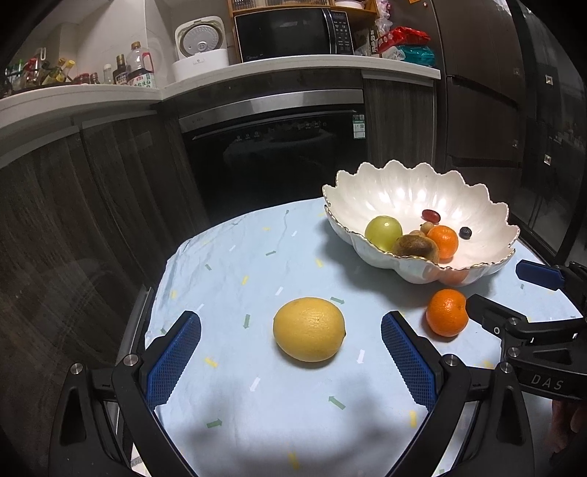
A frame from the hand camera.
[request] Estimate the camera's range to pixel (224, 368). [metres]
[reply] 0.180
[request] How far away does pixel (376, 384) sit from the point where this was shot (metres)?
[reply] 0.154
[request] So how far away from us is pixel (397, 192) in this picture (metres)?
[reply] 0.363
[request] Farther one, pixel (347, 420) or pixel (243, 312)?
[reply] pixel (243, 312)
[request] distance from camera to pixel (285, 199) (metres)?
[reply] 0.765
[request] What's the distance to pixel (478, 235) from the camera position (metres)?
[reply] 0.252
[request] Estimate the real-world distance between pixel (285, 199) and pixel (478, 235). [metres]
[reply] 0.613
